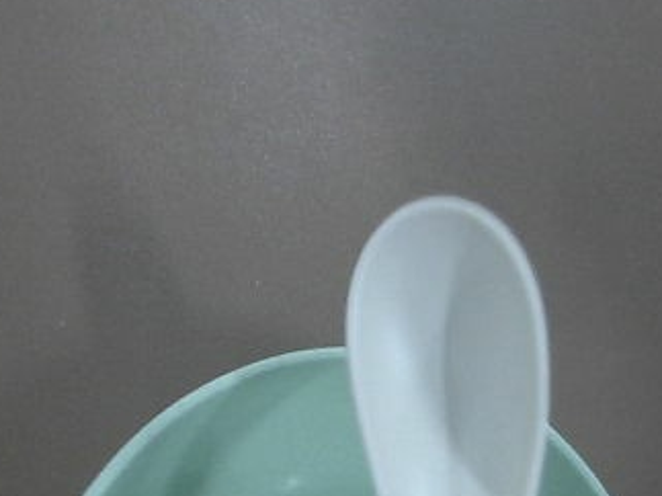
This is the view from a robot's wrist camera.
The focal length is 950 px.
pixel (19, 162) camera depth ... 26.5 cm
pixel (636, 85) camera depth ... 33.2 cm
pixel (341, 290) camera depth ... 27.5 cm
